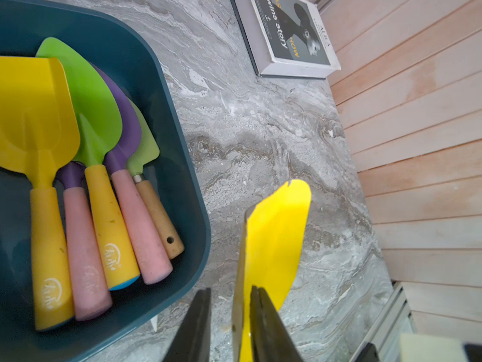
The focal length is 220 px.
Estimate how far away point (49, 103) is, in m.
0.184
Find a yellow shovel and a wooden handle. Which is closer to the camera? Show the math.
Yellow shovel: pixel (15, 90), depth ~ 17.5 cm
Wooden handle: pixel (169, 237), depth ~ 21.6 cm
Compare the depths: 17.5 < 21.6
Closer: yellow shovel
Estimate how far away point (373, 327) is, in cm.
44.2
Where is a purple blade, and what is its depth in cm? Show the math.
Pixel: (70, 175)
Edges: (65, 165), (79, 186)
Apparent size = sqrt((79 - 65)**2 + (186 - 165)**2) = 25 px
True size ~ 2.2 cm
Depth = focal length * true size / apparent size = 220 * 2.2 / 25 = 19.4 cm
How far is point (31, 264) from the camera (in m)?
0.179
